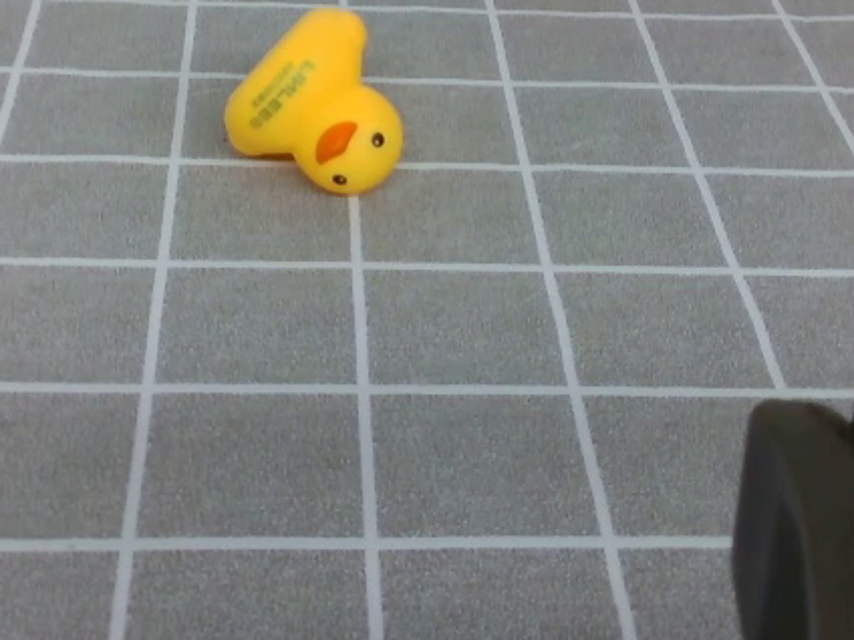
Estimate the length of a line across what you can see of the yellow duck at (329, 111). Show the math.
True size ≈ 4.4 cm
Edges: (267, 56), (392, 167)
Apparent size = √((392 − 267)² + (167 − 56)²) = 167 px
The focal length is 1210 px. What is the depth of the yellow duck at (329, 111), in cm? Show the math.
Depth = focal length × true size / apparent size = 1210 × 4.4 / 167 = 31.9 cm
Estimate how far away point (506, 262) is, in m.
0.316
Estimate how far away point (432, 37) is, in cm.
39.3
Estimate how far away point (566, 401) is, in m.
0.282
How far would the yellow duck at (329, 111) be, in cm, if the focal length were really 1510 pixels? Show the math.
Depth = focal length × true size / apparent size = 1510 × 4.4 / 167 = 39.8 cm
